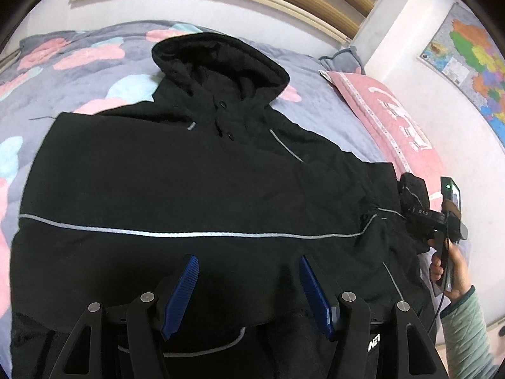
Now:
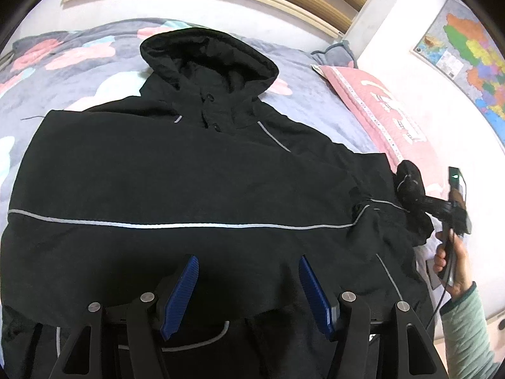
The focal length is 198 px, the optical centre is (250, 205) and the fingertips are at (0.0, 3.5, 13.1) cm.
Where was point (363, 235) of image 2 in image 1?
[370, 243]
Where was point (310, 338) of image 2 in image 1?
[318, 343]
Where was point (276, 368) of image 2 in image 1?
[287, 372]
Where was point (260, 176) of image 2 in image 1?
[272, 186]
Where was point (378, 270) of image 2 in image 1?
[384, 277]
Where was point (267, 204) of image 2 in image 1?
[278, 213]
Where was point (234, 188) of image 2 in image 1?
[247, 198]
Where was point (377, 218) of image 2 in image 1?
[384, 228]
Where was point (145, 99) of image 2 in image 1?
[159, 105]
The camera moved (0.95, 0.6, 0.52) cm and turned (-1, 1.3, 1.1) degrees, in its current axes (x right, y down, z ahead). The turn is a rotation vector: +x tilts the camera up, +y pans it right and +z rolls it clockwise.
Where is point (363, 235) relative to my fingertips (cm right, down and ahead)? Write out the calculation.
In image 1: (370, 243)
Lens distortion: too large to triangulate
Depth ≈ 22.4 cm
Right of the camera ≈ 14.6 cm
Down from the camera ≈ 3.9 cm
Offset = (right, down, depth) - fingertips = (14.6, 3.9, 22.4) - (0.0, 3.5, 13.1) = (14.6, 0.4, 9.3) cm
Between the fingers? no
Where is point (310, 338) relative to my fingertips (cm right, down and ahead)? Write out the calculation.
In image 1: (318, 343)
Lens distortion: too large to triangulate
Depth ≈ 13.6 cm
Right of the camera ≈ 5.1 cm
Down from the camera ≈ 11.4 cm
Offset = (right, down, depth) - fingertips = (5.1, 11.4, 13.6) - (0.0, 3.5, 13.1) = (5.1, 7.9, 0.5) cm
Between the fingers? no
